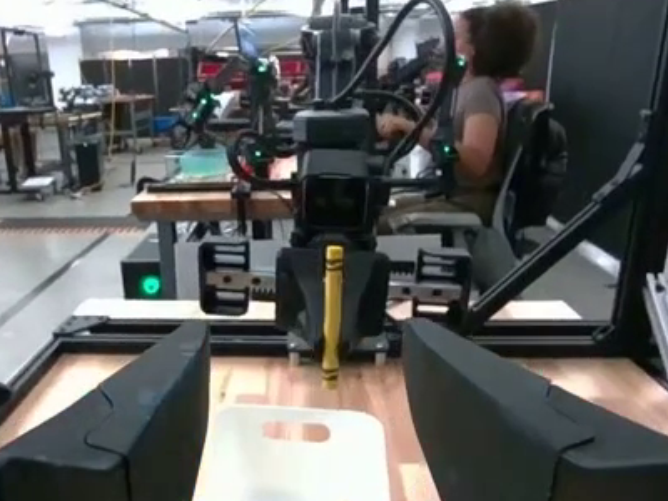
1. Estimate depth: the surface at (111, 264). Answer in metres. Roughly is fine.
3.5
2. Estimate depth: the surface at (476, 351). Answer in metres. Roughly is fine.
0.1
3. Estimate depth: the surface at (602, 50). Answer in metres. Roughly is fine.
3.5
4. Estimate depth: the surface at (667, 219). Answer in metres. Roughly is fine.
0.7
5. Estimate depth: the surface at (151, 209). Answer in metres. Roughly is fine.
1.6
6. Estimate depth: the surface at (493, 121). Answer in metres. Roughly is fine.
1.9
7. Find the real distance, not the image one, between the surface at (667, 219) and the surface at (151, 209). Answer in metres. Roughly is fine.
1.4
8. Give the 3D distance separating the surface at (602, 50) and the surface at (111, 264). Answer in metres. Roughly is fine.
3.4
